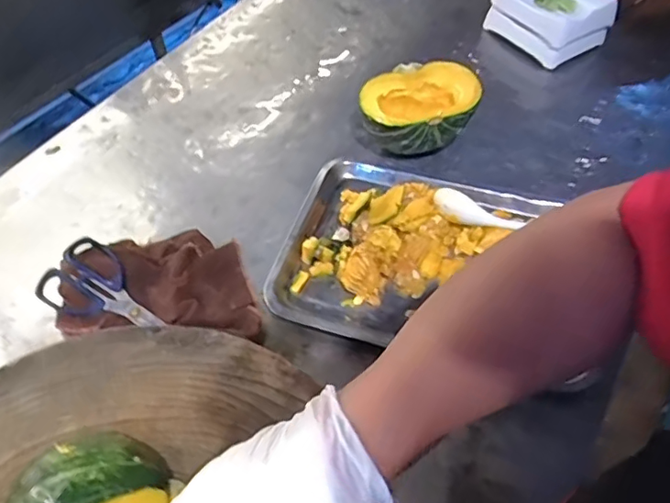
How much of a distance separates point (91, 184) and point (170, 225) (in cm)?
13.6

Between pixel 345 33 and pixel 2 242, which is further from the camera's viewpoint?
pixel 345 33

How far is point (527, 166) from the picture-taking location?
0.73 m

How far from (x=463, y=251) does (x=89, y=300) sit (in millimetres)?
418

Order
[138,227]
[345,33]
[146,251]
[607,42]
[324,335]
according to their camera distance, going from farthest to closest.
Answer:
[345,33]
[607,42]
[138,227]
[146,251]
[324,335]

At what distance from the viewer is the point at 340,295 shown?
620mm

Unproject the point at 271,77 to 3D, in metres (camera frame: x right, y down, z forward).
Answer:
(-0.096, -0.264, 0.847)

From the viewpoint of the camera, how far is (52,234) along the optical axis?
705 millimetres

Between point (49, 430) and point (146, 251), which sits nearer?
point (49, 430)

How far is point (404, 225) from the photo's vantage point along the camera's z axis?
25.01 inches

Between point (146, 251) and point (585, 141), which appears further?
point (585, 141)

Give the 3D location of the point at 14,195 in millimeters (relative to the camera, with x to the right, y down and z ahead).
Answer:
(-425, -73, 730)

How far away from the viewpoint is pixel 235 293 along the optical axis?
2.051 feet

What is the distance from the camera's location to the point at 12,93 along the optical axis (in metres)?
1.57

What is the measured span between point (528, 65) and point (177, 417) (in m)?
0.71

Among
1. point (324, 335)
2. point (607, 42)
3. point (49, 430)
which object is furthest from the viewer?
point (607, 42)

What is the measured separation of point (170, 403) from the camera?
439mm

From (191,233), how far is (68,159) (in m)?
0.25

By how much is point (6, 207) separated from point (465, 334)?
2.208 ft

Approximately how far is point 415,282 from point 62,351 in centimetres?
36.5

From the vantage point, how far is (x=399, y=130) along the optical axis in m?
0.68

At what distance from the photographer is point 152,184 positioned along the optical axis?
73.2cm

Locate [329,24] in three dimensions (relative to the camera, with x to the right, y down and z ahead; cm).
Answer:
(-1.0, -39.5, 97.3)
